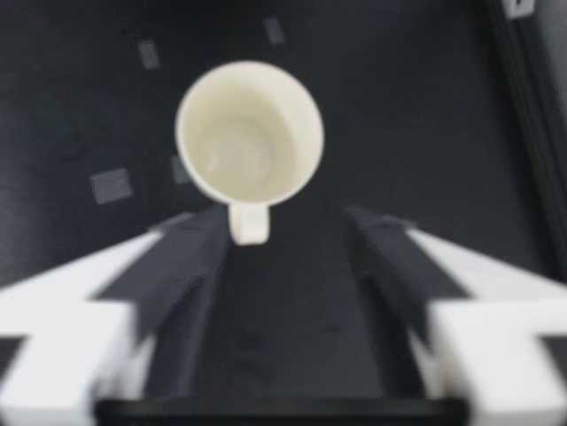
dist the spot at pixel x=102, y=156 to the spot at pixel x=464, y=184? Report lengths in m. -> around 0.254 m
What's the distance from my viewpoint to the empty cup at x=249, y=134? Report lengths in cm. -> around 37.3 cm
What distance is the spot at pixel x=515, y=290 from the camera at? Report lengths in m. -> around 0.072 m
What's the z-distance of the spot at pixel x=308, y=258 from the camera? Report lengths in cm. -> around 38.3 cm
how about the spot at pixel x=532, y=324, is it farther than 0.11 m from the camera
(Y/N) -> N
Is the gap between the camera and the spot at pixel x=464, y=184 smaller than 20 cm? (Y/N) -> N
